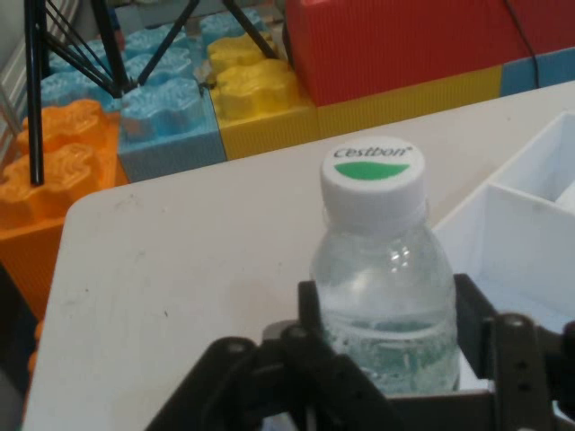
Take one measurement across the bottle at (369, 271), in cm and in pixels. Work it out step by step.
Real size ≈ 4.2 cm
Edge pixels: (316, 283), (444, 255)
Size in pixels = √((444 - 316)² + (283 - 255)²) = 131 px
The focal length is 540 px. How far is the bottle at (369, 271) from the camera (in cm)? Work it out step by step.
Distance = focal length × real size / size in pixels = 540 × 4.2 / 131 = 17.3 cm
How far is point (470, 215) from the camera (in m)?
0.32
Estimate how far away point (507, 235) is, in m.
0.33
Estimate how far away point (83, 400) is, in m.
0.33
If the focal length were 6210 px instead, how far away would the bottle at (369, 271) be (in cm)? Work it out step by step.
Distance = focal length × real size / size in pixels = 6210 × 4.2 / 131 = 199.1 cm
